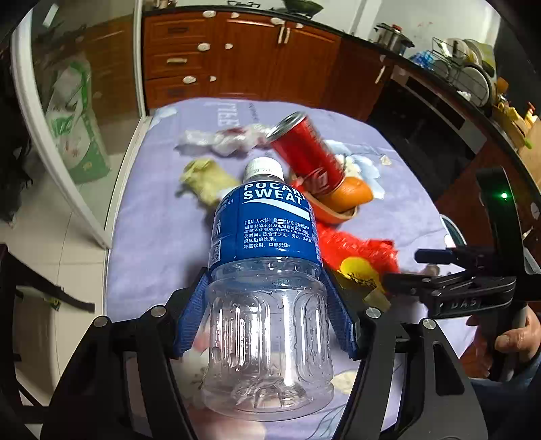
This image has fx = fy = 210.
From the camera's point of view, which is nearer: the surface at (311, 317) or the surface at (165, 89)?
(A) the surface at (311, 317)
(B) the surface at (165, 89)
(A) the surface at (311, 317)
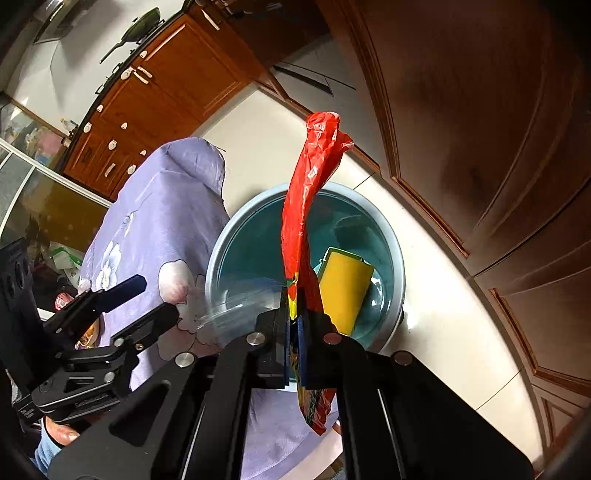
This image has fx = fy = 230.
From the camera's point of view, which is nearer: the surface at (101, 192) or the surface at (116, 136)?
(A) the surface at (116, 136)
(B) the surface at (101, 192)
(A) the surface at (116, 136)
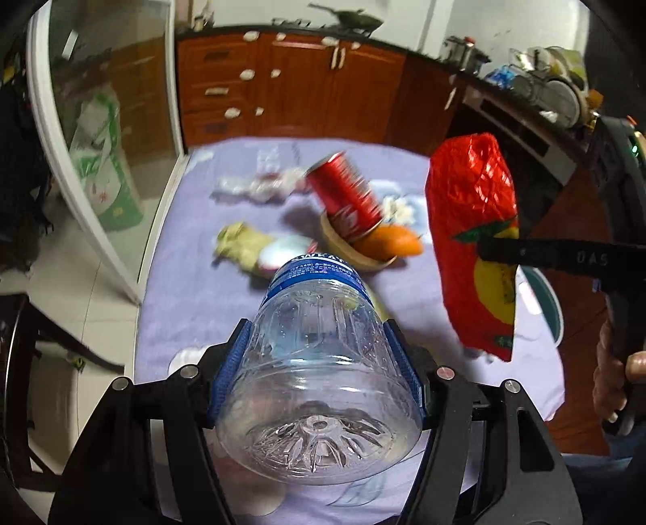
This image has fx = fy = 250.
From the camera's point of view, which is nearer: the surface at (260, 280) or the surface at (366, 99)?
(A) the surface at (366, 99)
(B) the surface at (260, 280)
(B) the surface at (260, 280)
